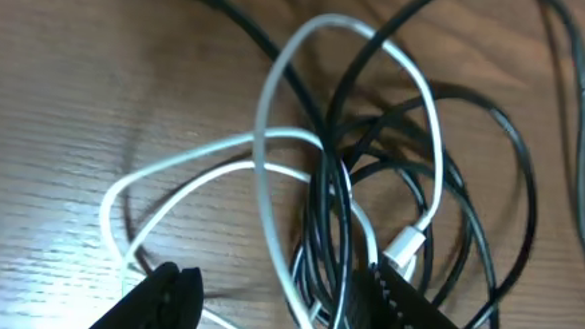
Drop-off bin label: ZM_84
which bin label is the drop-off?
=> ZM_84
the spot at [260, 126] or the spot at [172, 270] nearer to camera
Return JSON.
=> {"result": "spot at [172, 270]"}
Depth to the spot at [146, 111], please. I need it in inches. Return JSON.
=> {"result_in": 6.7}
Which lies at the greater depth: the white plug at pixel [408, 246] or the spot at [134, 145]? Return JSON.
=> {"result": "white plug at pixel [408, 246]"}
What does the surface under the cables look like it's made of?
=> Wood, or something wood-look
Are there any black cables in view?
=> Yes, there are black cables in view.
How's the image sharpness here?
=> Soft and a bit blurry
